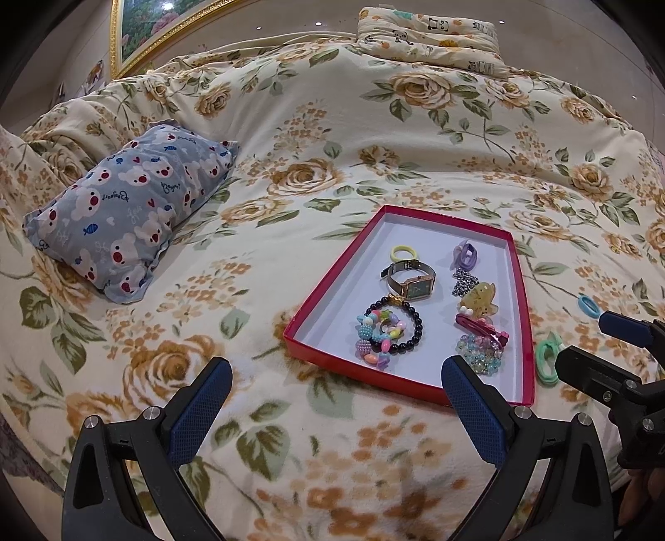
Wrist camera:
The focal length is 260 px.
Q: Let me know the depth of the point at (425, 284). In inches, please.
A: ~10.5in.
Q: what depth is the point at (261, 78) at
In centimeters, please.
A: ~53.6cm.
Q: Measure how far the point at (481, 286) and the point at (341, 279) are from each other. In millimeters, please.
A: ~156mm.
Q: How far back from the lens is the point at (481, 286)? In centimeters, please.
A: ~22.5cm.
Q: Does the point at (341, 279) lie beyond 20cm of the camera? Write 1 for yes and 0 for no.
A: 1
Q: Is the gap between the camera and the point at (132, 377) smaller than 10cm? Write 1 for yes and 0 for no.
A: 0
